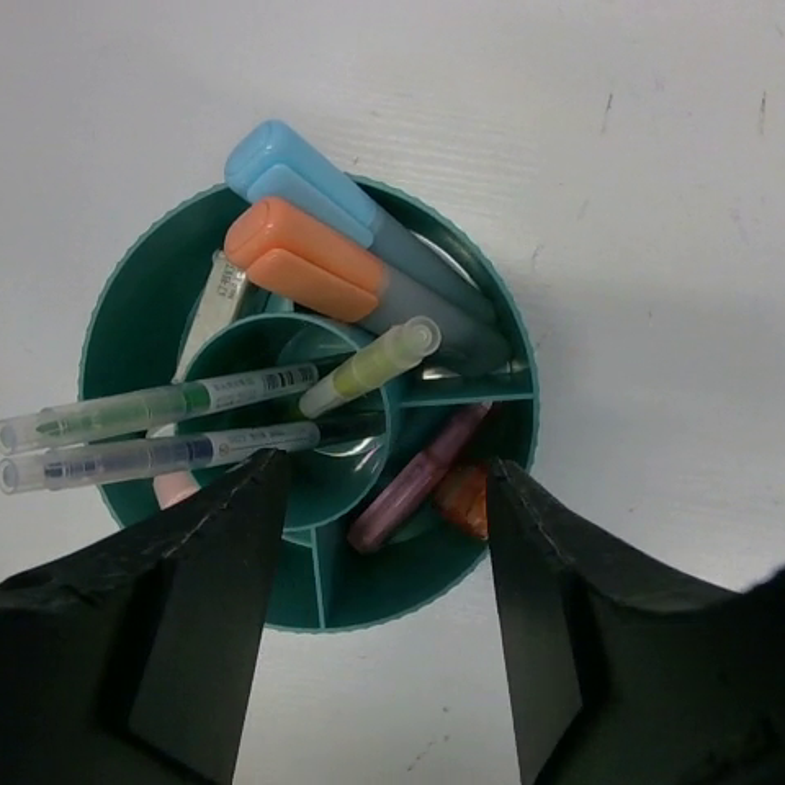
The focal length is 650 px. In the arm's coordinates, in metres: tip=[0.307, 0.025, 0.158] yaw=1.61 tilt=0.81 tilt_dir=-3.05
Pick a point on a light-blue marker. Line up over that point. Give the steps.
Light-blue marker: pixel (272, 162)
Where the gripper would land: (395, 449)
Error right in the picture ≈ -0.032 m
Error up in the picture ≈ 0.076 m
Picture right, in the arm's axes = (cos(yaw), sin(yaw)) = (cos(1.61), sin(1.61)) = (-0.039, 0.999)
Picture up, in the arm's axes = (-sin(yaw), cos(yaw)) = (-0.999, -0.039)
Move = error right × picture right + error up × picture up = -0.032 × (-0.039, 0.999) + 0.076 × (-0.999, -0.039) = (-0.075, -0.035) m
New position = tip + move = (0.307, 0.025) + (-0.075, -0.035) = (0.232, -0.010) m
Length of the move = √((-0.075)² + (-0.035)²) = 0.083 m
Lined up to begin with (within 0.02 m)? 0.083 ≥ 0.02, so no
